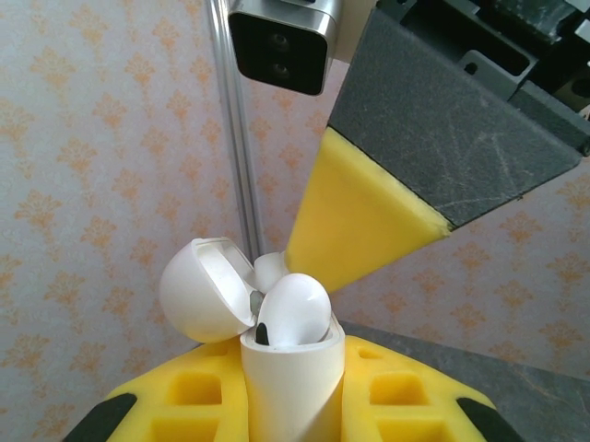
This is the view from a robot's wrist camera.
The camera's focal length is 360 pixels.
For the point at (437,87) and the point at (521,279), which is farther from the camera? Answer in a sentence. The more distant is the point at (521,279).
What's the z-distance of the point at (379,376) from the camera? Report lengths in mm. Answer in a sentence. The point at (379,376) sits about 77 mm away.
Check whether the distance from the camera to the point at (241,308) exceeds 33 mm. Yep.
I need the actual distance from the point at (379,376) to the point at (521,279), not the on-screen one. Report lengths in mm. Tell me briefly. Somewhere around 649 mm.
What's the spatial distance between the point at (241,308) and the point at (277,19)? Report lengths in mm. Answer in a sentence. It comes to 108 mm.
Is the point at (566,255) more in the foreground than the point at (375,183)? Nope.
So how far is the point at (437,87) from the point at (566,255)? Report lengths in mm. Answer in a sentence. I'd say 630 mm.
